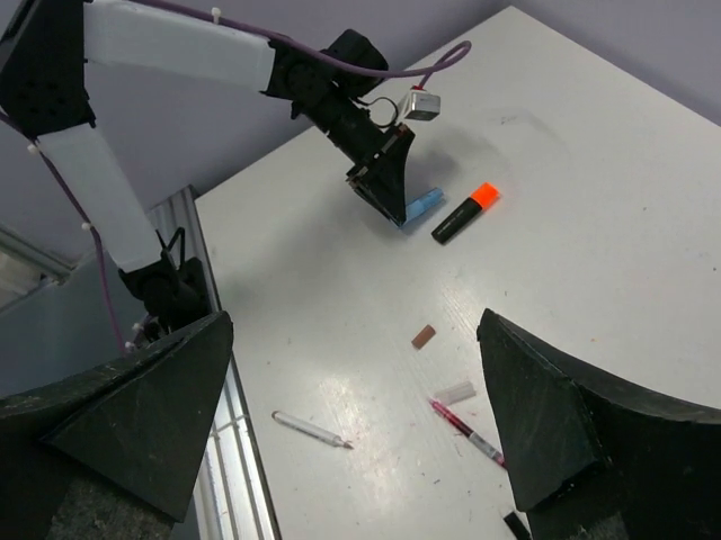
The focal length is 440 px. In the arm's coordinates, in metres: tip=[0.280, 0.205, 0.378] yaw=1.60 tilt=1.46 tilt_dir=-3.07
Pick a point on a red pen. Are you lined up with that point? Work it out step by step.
Red pen: at (439, 407)
Going straight down, the gripper lands at: (487, 476)
Gap right in the picture ~ -0.042 m
Gap up in the picture ~ 0.069 m
Picture right, in the arm's axes = (cos(yaw), sin(yaw)) = (cos(1.60), sin(1.60)) = (-0.029, 1.000)
Picture up, in the arm's axes = (-sin(yaw), cos(yaw)) = (-1.000, -0.029)
Move = gap right * picture right + gap up * picture up = -0.042 * (-0.029, 1.000) + 0.069 * (-1.000, -0.029) = (-0.068, -0.044) m
New position = tip + move = (0.280, 0.205) + (-0.068, -0.044) = (0.212, 0.161) m
Length of the move = sqrt((-0.068)**2 + (-0.044)**2) = 0.081 m
Lined up (within 0.02 m)? 0.081 >= 0.02, so no
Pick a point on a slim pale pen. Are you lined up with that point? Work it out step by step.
Slim pale pen: at (284, 419)
Going straight down, the gripper lands at: (487, 476)
Gap right in the picture ~ -0.235 m
Gap up in the picture ~ 0.073 m
Picture right, in the arm's axes = (cos(yaw), sin(yaw)) = (cos(1.60), sin(1.60)) = (-0.029, 1.000)
Picture up, in the arm's axes = (-sin(yaw), cos(yaw)) = (-1.000, -0.029)
Move = gap right * picture right + gap up * picture up = -0.235 * (-0.029, 1.000) + 0.073 * (-1.000, -0.029) = (-0.066, -0.237) m
New position = tip + move = (0.280, 0.205) + (-0.066, -0.237) = (0.214, -0.032) m
Length of the move = sqrt((-0.066)**2 + (-0.237)**2) = 0.246 m
Lined up (within 0.02 m)? 0.246 >= 0.02, so no
